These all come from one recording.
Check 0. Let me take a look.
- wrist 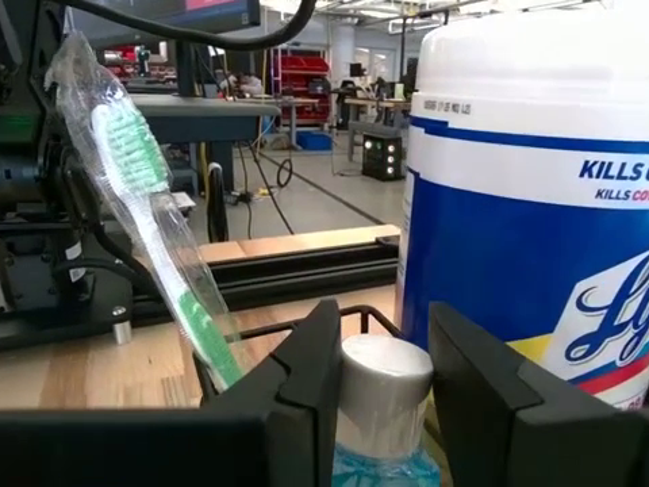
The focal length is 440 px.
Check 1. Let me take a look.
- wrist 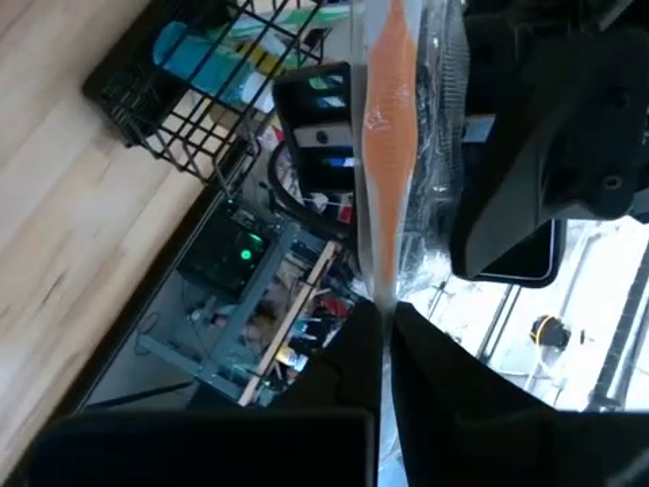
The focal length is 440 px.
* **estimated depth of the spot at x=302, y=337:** 133 inches.
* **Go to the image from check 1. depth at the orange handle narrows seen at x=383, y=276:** 4 inches.
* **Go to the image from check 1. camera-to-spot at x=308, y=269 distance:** 134 inches.
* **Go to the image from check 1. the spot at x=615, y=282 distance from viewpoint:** 137 inches.
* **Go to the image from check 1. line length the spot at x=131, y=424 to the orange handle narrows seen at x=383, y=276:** 3 inches.
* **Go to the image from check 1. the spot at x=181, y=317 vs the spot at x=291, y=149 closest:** The spot at x=291, y=149.
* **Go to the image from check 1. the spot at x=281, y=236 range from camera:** 127 inches.
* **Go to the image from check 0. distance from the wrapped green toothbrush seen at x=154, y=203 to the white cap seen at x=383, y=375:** 3 inches.
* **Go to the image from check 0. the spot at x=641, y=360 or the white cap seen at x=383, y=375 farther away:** The spot at x=641, y=360.
